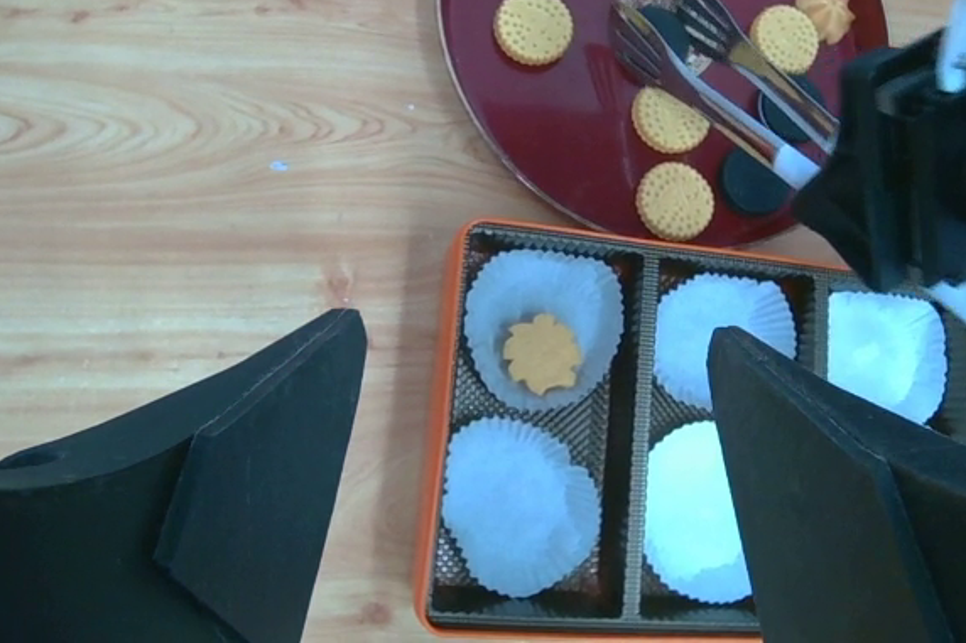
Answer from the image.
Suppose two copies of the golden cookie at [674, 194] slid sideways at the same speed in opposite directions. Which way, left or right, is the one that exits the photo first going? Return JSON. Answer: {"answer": "right"}
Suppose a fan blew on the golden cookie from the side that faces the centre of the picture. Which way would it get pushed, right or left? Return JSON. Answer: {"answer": "right"}
